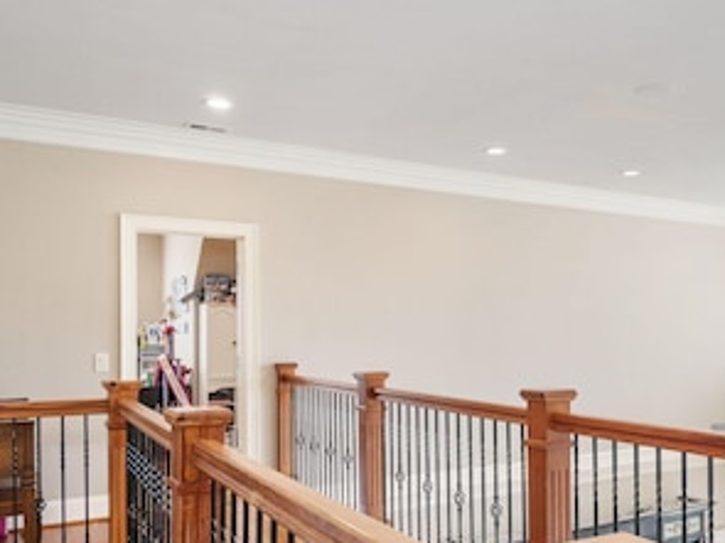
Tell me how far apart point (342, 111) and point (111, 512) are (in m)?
2.64

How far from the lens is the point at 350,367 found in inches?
216

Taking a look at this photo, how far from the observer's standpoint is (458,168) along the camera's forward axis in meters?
5.87

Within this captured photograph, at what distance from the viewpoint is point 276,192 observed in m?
5.38

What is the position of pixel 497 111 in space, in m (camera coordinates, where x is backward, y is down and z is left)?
(-4.47, -1.00, -0.88)

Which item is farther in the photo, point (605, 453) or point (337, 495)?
point (605, 453)

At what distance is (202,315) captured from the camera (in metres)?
8.12

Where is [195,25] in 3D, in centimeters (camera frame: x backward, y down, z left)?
(-350, -110, 72)

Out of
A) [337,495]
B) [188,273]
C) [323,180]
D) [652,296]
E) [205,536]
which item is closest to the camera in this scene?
[205,536]

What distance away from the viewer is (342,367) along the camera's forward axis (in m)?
5.46

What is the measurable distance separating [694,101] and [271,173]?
116 inches

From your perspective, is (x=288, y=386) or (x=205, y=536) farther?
(x=288, y=386)

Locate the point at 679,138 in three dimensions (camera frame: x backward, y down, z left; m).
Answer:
(-4.91, -0.96, -2.32)

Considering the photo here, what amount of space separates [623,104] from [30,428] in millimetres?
3763

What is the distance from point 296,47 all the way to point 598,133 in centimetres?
231

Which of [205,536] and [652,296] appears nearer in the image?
[205,536]

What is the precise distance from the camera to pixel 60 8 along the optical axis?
340cm

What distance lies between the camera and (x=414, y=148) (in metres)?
5.34

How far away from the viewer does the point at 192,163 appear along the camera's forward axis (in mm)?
5164

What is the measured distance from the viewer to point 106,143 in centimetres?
494

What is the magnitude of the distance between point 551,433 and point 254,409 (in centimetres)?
279

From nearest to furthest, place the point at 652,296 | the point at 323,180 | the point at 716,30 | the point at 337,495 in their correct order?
the point at 716,30
the point at 337,495
the point at 323,180
the point at 652,296

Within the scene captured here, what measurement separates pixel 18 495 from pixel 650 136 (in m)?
4.44
